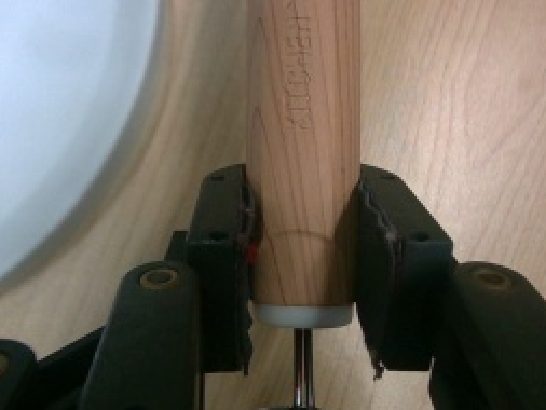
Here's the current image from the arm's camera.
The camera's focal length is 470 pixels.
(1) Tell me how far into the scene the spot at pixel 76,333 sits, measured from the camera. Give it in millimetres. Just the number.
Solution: 139
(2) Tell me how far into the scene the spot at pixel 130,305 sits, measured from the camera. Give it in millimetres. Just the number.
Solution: 65
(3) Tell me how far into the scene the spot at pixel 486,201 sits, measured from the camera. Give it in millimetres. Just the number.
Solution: 144
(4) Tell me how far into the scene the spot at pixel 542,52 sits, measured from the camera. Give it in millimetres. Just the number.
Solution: 149
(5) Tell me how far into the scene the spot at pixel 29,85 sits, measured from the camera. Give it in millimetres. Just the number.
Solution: 135
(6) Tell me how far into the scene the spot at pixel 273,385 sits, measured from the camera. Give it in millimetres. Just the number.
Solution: 138
